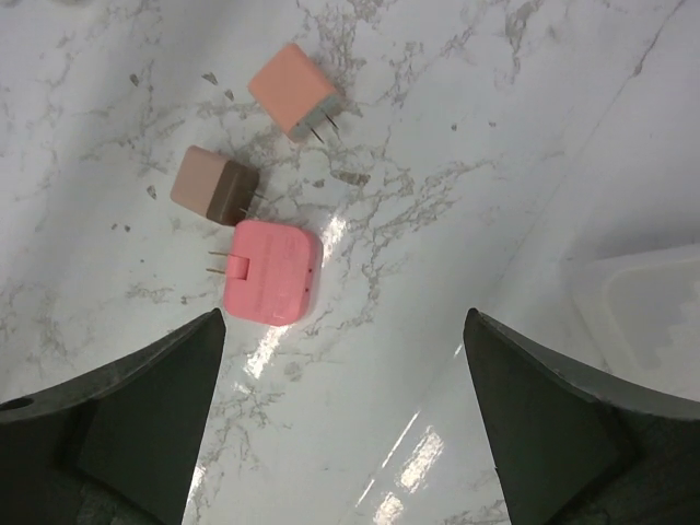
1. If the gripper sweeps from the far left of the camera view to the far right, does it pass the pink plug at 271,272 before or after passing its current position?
before
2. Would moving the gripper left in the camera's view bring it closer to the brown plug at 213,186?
yes
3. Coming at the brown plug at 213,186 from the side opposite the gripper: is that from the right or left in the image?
left
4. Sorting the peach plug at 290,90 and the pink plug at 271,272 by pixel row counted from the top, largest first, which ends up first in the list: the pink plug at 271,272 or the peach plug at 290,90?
the pink plug
